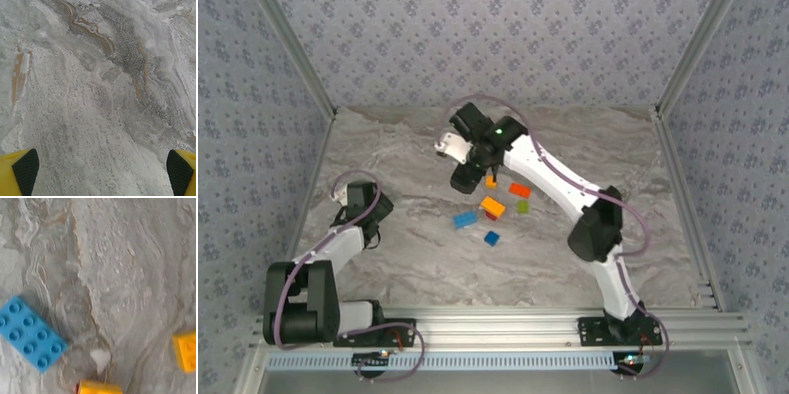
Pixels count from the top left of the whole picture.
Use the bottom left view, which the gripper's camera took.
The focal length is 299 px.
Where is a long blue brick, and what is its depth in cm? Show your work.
Position in the image: (28, 333)
Edges: (2, 307), (56, 360)
Size in the image = √((56 - 2)² + (360 - 307)²) = 76 px
True size ≈ 6.3 cm
Depth = focal length · true size / size in the image = 299 · 6.3 / 76 = 24.8 cm
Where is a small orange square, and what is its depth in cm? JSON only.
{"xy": [195, 350], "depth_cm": 26.6}
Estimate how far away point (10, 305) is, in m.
0.246
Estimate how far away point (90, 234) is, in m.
0.277
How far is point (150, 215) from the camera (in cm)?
28.4
